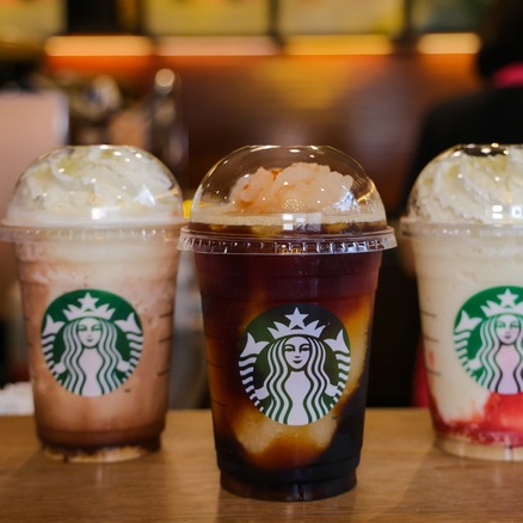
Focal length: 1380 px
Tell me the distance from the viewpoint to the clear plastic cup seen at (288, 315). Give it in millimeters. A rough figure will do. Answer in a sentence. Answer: From the viewpoint of this photo, the clear plastic cup seen at (288, 315) is 632 mm away.
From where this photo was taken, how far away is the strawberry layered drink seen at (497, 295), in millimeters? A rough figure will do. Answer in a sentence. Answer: From the lens, the strawberry layered drink seen at (497, 295) is about 695 mm away.
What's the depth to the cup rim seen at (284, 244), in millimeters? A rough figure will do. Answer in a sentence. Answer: In camera coordinates, the cup rim seen at (284, 244) has a depth of 627 mm.
